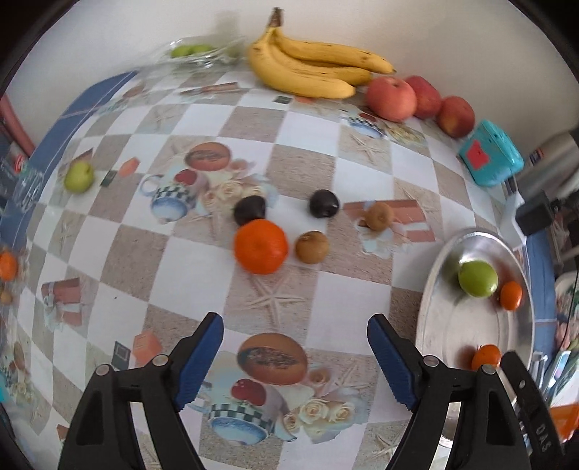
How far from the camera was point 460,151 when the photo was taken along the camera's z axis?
0.838ft

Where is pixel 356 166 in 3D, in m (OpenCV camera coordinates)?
(0.067, -0.093, 0.215)

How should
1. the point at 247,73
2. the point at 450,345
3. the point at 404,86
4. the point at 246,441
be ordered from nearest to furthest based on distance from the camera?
1. the point at 246,441
2. the point at 450,345
3. the point at 404,86
4. the point at 247,73

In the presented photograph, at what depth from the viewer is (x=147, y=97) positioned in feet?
0.776

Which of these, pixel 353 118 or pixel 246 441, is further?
pixel 353 118

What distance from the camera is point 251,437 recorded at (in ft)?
0.420

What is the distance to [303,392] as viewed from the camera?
0.146m

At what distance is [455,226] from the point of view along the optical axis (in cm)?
20.8

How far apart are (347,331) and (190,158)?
0.741 ft

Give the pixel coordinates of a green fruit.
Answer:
(79, 176)

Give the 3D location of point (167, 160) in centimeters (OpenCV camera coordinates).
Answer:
(-13.8, -10.3, 19.9)

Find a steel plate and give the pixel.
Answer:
(434, 289)

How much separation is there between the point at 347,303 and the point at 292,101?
0.843 feet

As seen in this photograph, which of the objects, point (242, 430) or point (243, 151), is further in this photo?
point (243, 151)

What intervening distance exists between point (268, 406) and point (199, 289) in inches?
4.20

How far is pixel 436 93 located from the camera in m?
0.230

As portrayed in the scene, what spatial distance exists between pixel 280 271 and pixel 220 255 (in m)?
0.051

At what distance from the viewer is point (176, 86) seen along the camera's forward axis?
251 millimetres

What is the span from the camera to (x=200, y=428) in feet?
0.410
